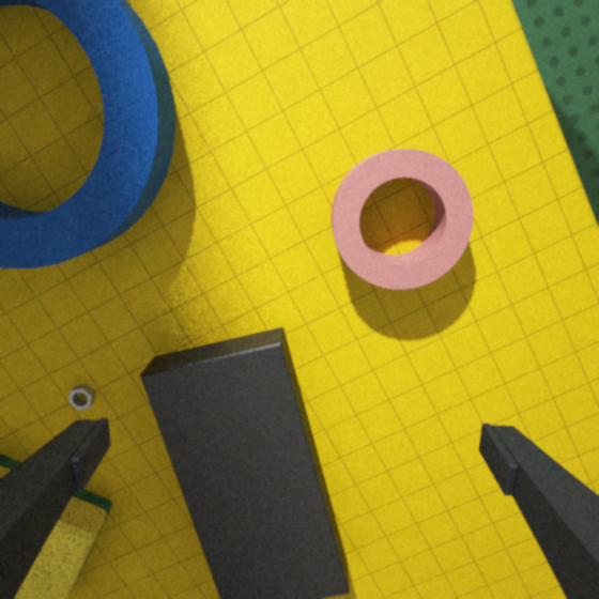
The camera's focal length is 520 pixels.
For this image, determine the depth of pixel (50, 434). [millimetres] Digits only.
241
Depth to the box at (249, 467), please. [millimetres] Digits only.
218
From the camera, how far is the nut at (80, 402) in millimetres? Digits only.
233
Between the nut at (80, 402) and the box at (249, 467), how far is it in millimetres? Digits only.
82
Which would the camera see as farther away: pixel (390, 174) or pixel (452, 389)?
pixel (452, 389)
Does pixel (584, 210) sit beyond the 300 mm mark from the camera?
no
